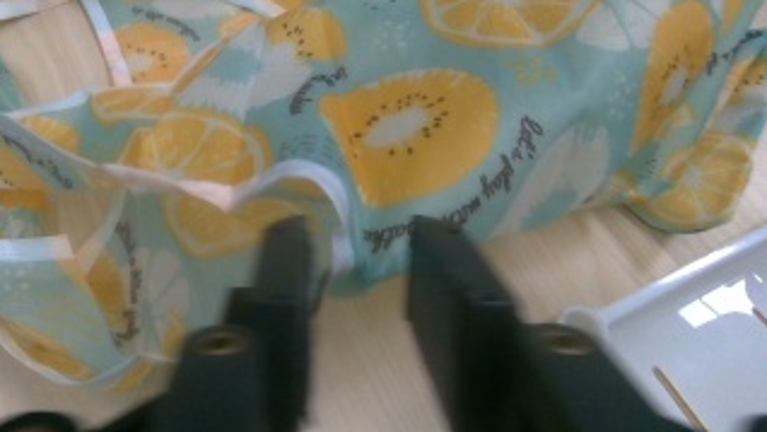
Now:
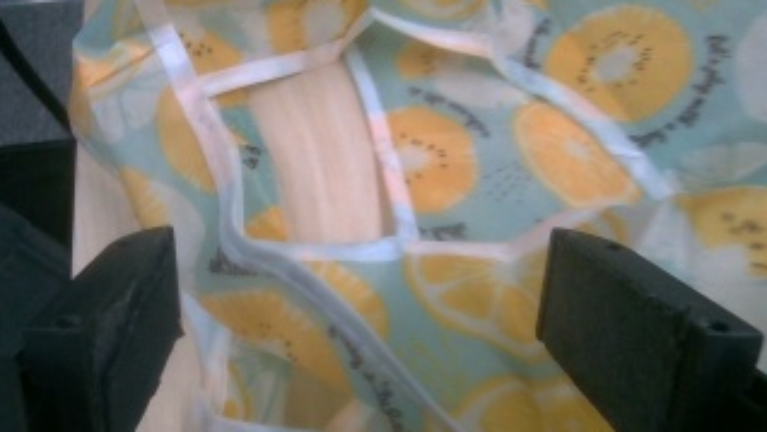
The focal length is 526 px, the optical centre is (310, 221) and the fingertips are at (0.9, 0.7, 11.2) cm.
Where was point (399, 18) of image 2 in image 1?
out of view
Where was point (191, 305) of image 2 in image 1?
out of view
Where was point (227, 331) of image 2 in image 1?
out of view
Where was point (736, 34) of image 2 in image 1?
out of view
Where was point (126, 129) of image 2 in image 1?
out of view
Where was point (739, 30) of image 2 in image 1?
out of view
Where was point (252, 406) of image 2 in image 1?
[2, 237]
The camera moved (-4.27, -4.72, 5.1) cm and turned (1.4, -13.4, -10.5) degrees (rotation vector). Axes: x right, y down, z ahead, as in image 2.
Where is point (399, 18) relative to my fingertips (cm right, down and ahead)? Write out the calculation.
Match in image 1: out of view, so can't triangulate
Depth by eye ~ 19.5 cm
Right of the camera = (x - centre x) * depth / focal length = (399 - 310) * 19.5 / 526 = 3.3 cm
Down from the camera = (y - centre y) * depth / focal length = (18 - 221) * 19.5 / 526 = -7.5 cm
Offset = (right, down, depth) - fingertips = (3.3, -7.5, 19.5) - (0.9, 0.7, 11.2) = (2.4, -8.2, 8.3) cm
Between the fingers? no
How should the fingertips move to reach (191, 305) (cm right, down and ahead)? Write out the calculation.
Match in image 1: out of view, so can't triangulate
Depth by eye ~ 14.2 cm
Right of the camera = (x - centre x) * depth / focal length = (191 - 310) * 14.2 / 526 = -3.2 cm
Down from the camera = (y - centre y) * depth / focal length = (305 - 221) * 14.2 / 526 = 2.3 cm
Offset = (right, down, depth) - fingertips = (-3.2, 2.3, 14.2) - (0.9, 0.7, 11.2) = (-4.1, 1.6, 3.0) cm
Between the fingers? no
